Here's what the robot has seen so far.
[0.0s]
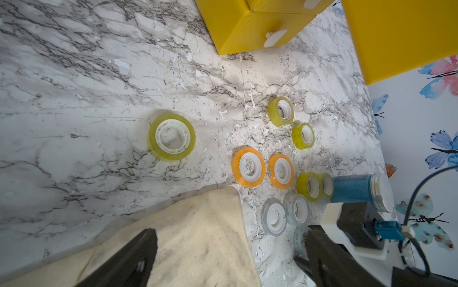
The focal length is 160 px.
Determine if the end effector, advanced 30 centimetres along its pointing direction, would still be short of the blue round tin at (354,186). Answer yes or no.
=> no
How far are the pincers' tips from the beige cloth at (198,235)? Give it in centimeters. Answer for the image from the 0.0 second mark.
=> about 9.7 centimetres
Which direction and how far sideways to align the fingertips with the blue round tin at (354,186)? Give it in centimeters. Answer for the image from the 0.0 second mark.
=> right 23.2 centimetres
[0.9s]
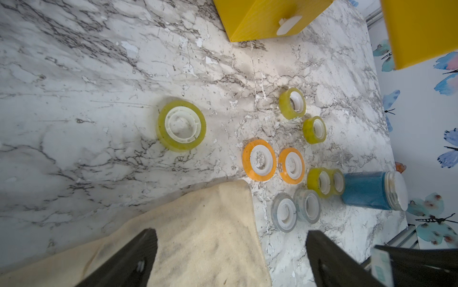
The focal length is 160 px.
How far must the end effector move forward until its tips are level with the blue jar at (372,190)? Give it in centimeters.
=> about 15.5 centimetres
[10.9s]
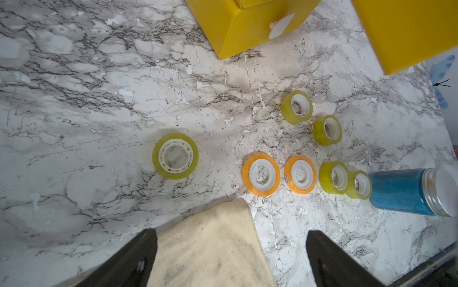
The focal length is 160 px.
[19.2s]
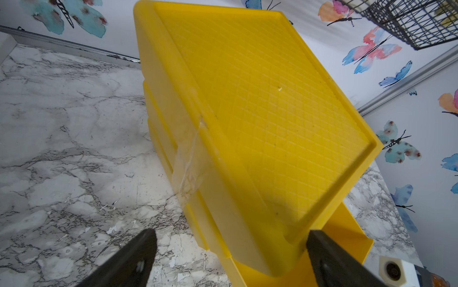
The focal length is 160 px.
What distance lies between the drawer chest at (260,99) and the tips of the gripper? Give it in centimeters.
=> about 9.8 centimetres
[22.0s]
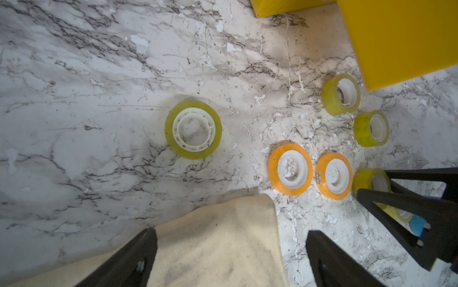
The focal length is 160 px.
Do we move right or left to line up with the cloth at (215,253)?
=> left
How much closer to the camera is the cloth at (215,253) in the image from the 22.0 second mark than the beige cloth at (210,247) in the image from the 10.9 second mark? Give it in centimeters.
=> 3.5 centimetres
